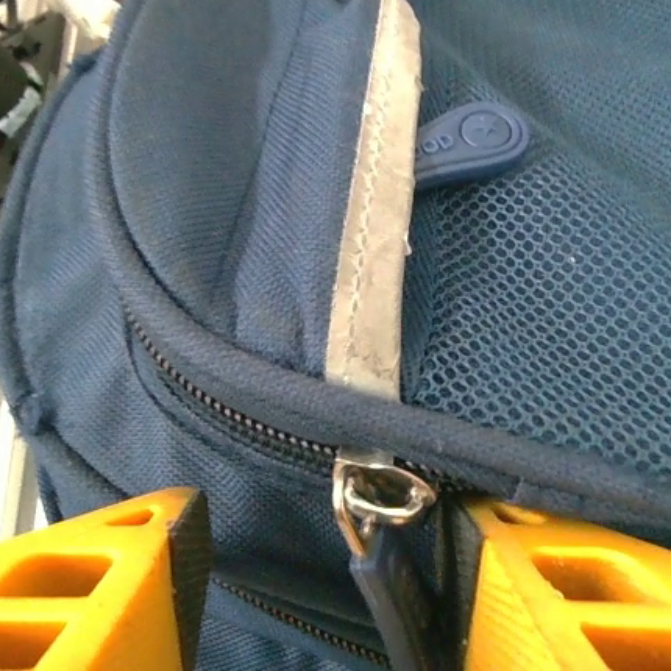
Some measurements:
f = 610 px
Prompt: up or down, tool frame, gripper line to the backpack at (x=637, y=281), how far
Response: Just 1.5 in up.

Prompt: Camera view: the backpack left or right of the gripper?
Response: Right, judging by the image.

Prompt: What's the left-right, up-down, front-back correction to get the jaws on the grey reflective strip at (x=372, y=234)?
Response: Estimate: 0.2 in to the right, 1.7 in up and 0.4 in forward.

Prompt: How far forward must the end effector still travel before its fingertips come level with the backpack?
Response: 0.4 in from the fingertips.

